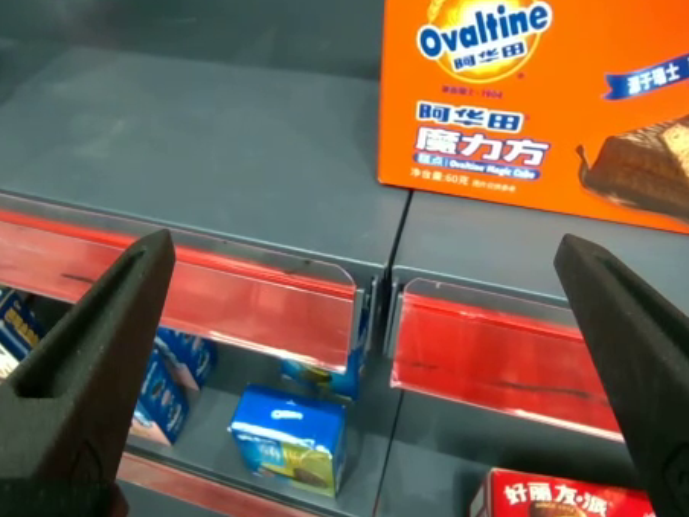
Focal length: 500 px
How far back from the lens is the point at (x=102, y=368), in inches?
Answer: Approximately 3.2 inches
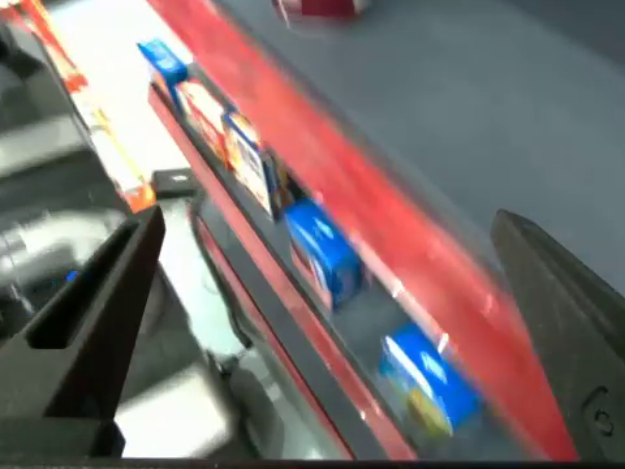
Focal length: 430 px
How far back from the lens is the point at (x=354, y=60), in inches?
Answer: Approximately 9.7 inches
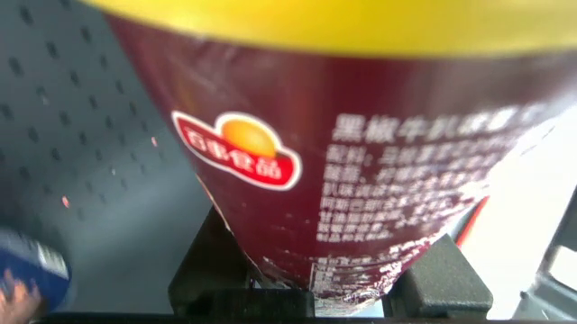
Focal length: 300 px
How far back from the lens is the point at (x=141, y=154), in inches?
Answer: Approximately 12.2 inches
